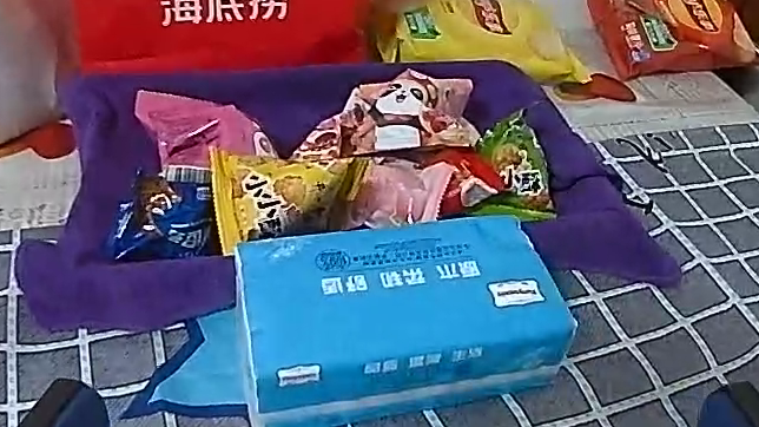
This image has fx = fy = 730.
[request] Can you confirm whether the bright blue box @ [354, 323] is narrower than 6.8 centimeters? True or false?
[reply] false
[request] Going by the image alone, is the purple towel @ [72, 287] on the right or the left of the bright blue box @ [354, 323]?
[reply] left
